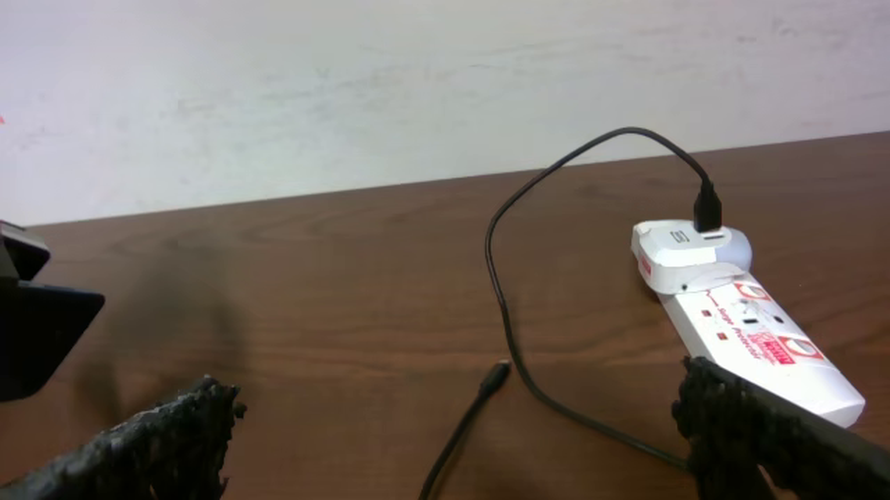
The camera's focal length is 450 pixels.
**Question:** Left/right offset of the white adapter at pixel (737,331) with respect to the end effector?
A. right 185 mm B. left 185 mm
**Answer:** A. right 185 mm

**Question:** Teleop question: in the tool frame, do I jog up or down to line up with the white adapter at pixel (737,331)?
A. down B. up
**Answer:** A. down

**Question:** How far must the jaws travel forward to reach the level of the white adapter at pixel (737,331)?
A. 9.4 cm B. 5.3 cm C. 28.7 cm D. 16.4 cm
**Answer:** D. 16.4 cm

